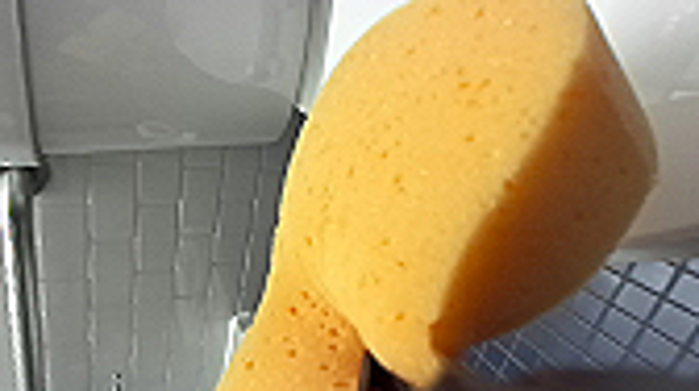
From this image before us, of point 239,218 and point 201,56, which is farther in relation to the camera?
point 239,218

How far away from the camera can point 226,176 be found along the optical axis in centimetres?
78.3

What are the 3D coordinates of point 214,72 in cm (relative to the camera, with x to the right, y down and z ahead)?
(-18.0, -18.2, 52.3)

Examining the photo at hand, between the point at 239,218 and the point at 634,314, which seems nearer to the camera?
the point at 634,314

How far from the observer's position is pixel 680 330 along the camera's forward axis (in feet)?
1.698

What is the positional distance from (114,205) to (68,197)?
73 millimetres

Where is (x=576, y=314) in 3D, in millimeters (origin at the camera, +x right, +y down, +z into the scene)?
(412, 201, 629)

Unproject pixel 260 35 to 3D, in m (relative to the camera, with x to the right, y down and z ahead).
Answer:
(-0.116, -0.238, 0.528)

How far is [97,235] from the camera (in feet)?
2.311

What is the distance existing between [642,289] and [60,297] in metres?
1.034

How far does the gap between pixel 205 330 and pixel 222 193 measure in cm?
36.9

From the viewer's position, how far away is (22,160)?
0.469m

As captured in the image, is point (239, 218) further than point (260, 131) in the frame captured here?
Yes

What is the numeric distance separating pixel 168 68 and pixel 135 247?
1.378 feet

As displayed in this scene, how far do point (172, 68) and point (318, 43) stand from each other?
0.697 feet

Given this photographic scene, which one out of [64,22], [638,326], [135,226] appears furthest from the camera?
[135,226]

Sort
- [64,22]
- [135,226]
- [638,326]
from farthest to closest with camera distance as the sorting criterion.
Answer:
[135,226], [638,326], [64,22]

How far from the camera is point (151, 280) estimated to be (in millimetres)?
789

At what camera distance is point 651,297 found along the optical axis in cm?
54.5

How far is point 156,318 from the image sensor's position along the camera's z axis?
0.829 m

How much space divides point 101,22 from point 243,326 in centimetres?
70.1

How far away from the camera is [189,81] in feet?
1.688

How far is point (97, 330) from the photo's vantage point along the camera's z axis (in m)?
0.775
